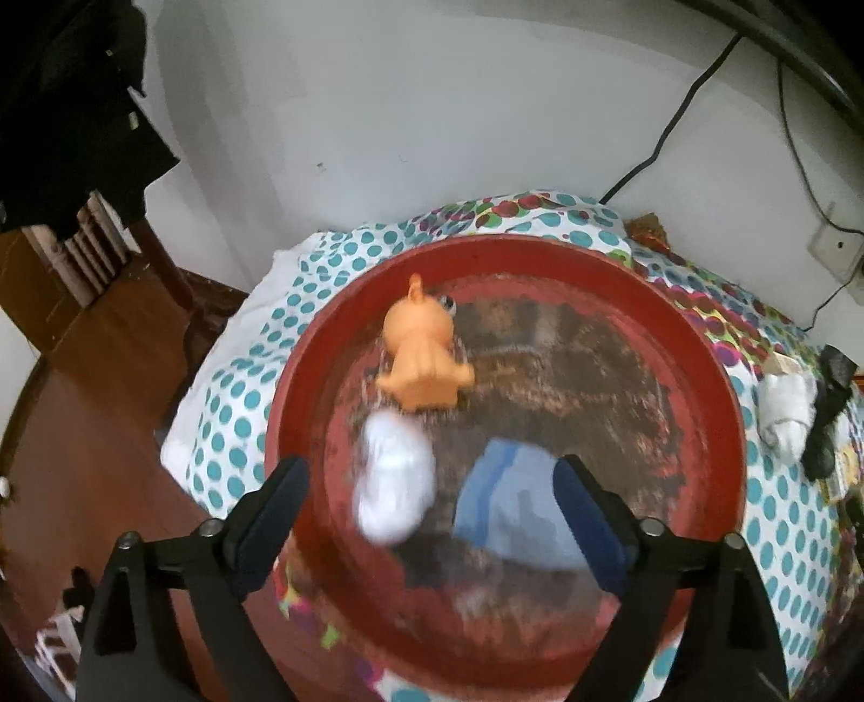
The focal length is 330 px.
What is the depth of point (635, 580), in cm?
5.0
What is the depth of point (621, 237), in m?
0.293
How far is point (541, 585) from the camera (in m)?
0.154
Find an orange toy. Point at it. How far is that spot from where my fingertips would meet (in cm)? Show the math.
Where the fingertips would meet: at (429, 453), depth ≈ 13.1 cm
Orange toy: at (424, 376), depth ≈ 18.3 cm
Ahead = object depth − fingertip depth = 18.3 − 13.1 = 5.2 cm
Right of the fingertips ≈ -0.3 cm
Down from the fingertips ≈ -2.9 cm
Distance = √(ahead² + right² + down²) = √(5.2² + (-0.3)² + (-2.9)²) = 6.0 cm
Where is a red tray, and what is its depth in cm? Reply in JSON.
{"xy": [640, 378], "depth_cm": 22.7}
